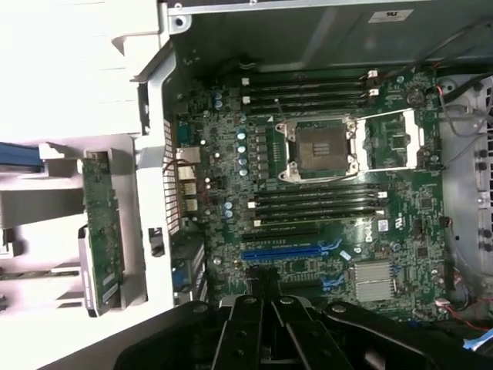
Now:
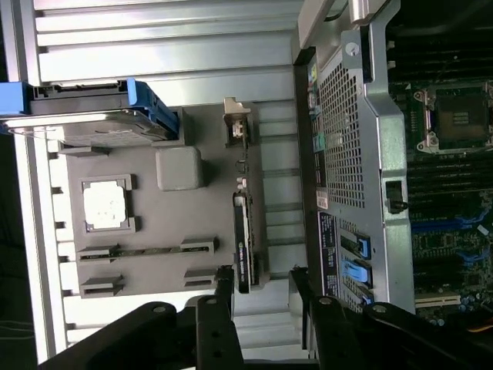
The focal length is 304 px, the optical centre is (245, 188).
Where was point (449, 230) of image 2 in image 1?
[312, 256]
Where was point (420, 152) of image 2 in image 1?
[283, 181]
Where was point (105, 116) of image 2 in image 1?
out of view
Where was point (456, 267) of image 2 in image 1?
[319, 291]
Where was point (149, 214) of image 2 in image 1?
[29, 239]
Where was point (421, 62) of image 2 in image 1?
[282, 96]
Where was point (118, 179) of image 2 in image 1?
out of view
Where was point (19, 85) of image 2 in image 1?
out of view
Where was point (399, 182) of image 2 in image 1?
[160, 228]
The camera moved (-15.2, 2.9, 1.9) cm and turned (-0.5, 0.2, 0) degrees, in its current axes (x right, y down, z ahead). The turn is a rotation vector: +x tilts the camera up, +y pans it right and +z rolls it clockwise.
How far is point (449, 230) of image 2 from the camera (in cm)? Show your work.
In image 1: (312, 256)
Lens distortion: small
Corrected for the turn = (312, 256) rotated by (0.5, -0.2, 0) degrees = (311, 253)
Shift in x = 311 - 449 = -138 px
Pixels from centre = 311 - 245 = 66 px
Depth = (focal length * move right - pixels from centre * move ahead) / shift = (304 * (-15.2) - 66 * 1.9) / (-138) = (-4620.8 - 125.4) / (-138) = -4746.2 / (-138) = 34.4 cm
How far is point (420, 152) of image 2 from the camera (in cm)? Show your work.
In image 1: (283, 181)
Lens distortion: small
Corrected for the turn = (283, 181) rotated by (0.5, -0.2, 0) degrees = (282, 178)
Shift in x = 282 - 420 = -138 px
Pixels from centre = 282 - 245 = 37 px
Depth = (focal length * move right - pixels from centre * move ahead) / shift = (304 * (-15.2) - 37 * 1.9) / (-138) = (-4620.8 - 70.3) / (-138) = -4691.1 / (-138) = 34.0 cm
